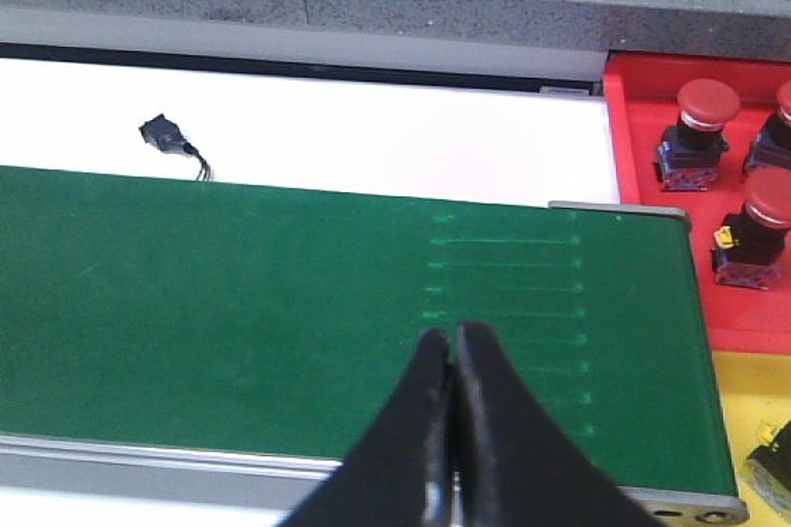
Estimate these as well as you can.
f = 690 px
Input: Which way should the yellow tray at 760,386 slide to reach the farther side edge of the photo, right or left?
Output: Left
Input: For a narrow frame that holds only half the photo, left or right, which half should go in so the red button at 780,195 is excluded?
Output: Left
